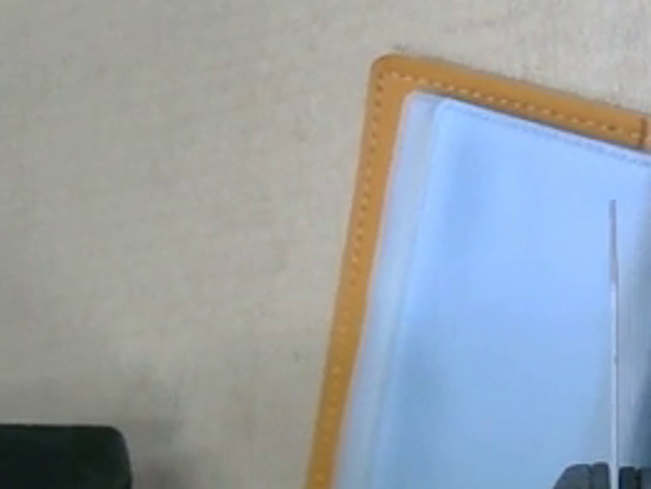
camera range to the surface at column 579, row 83: 189 mm.
z offset the surface at column 475, row 76 from the surface at column 604, row 225: 32 mm.
Euclidean distance the surface at column 475, row 76 to the surface at column 569, row 71: 20 mm.
the surface at column 273, row 278 observed depth: 242 mm.
distance from camera to the surface at column 392, row 350: 207 mm.
the surface at column 569, row 71 camera range: 190 mm.
the surface at column 288, row 350 distance from lens: 241 mm.
